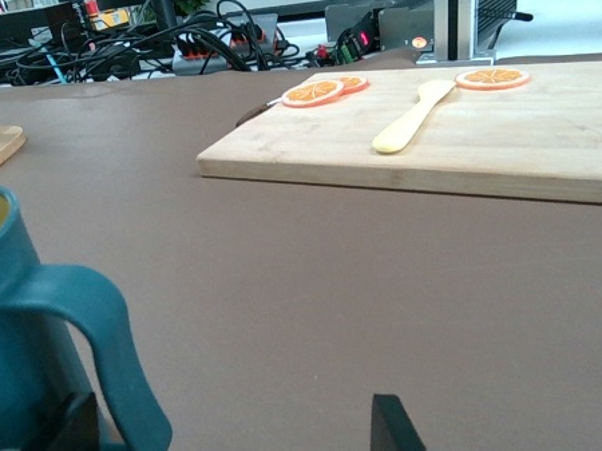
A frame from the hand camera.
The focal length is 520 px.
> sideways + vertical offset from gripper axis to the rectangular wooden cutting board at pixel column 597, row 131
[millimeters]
215 millimeters to the right / 110 millimeters up
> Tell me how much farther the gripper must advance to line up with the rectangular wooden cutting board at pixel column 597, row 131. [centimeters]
16.5 centimeters
